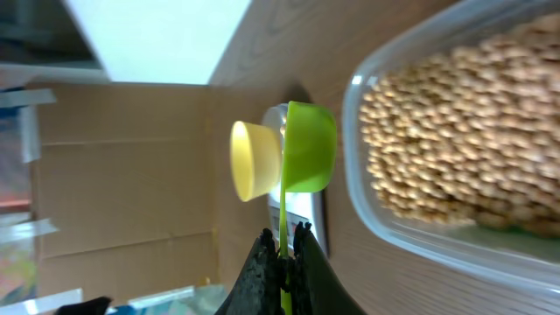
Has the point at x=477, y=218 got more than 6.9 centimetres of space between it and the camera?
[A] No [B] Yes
B
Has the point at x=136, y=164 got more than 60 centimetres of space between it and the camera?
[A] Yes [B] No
A
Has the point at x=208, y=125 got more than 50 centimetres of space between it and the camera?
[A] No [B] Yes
B
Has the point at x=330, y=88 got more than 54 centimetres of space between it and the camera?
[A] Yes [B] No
B
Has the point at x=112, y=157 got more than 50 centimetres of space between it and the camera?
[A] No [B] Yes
B
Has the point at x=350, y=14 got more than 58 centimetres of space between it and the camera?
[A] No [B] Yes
A
